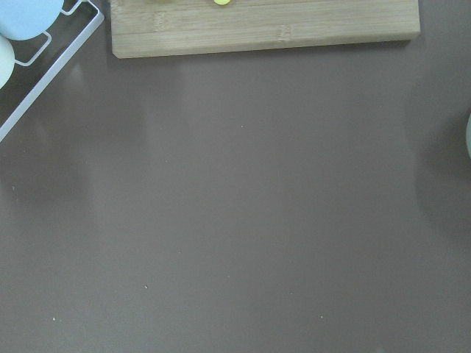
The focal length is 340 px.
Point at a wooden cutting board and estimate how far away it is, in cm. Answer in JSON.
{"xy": [148, 27], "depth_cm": 36.7}
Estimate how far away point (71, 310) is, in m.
0.382
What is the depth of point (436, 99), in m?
0.374
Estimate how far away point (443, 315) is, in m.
0.372
